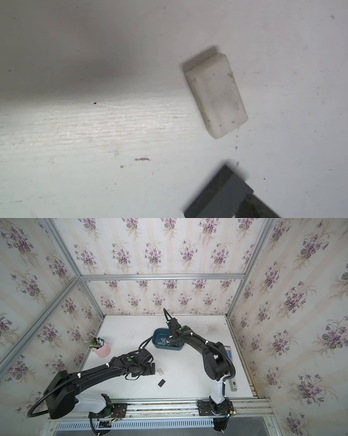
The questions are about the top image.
Estimate the real-world distance between the white eraser at (216, 92) and the surface at (344, 82). Measure in cm.
=> 10.5 cm
I need the depth offset of the surface at (344, 82) relative to the surface at (222, 94), please. Measure in cm.
=> 4.8 cm
Depth reading at the white eraser at (216, 92), in cm?
=> 16.1 cm
Find the real distance, not the image one, between the surface at (3, 91) and the surface at (108, 178). Measure in cm.
=> 8.0 cm
